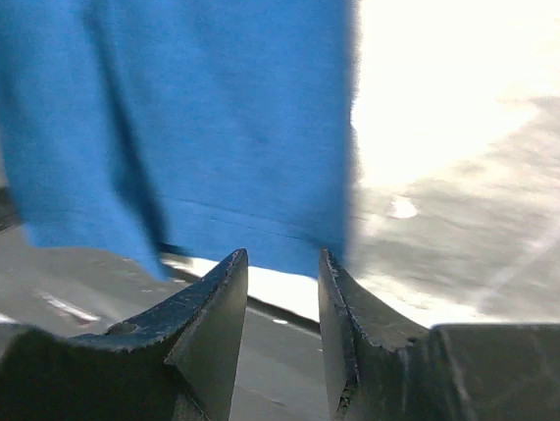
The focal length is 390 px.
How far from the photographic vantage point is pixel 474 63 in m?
0.12

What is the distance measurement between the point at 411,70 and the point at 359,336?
96 mm

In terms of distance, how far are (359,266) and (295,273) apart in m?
0.03

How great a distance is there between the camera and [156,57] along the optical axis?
0.17 m

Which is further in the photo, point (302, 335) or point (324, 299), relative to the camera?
point (302, 335)

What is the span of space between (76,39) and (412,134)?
156 millimetres

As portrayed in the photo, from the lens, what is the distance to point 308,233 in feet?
0.56

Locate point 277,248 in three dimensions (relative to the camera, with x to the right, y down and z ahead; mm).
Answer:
(-1, 18, 180)

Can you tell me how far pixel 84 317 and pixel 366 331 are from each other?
27.0 cm

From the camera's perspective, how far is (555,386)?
0.03m

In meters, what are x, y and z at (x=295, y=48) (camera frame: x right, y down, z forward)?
(0.006, -0.058, 0.138)

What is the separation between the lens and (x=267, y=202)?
172 mm

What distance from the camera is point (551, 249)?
5.16 inches

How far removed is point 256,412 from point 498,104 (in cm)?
22.2

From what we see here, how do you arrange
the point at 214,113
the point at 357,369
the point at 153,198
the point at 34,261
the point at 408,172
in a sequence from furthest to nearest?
the point at 34,261 > the point at 153,198 > the point at 214,113 > the point at 408,172 > the point at 357,369

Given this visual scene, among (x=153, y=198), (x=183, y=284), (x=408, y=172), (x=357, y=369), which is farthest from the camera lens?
(x=183, y=284)

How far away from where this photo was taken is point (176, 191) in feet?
0.62

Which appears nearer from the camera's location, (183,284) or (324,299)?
(324,299)

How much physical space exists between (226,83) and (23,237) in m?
0.22

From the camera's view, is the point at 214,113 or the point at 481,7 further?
the point at 214,113

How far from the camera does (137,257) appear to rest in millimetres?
212

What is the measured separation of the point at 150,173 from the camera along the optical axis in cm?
19.1

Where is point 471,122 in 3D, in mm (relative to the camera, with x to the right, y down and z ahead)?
(64, -30, 126)
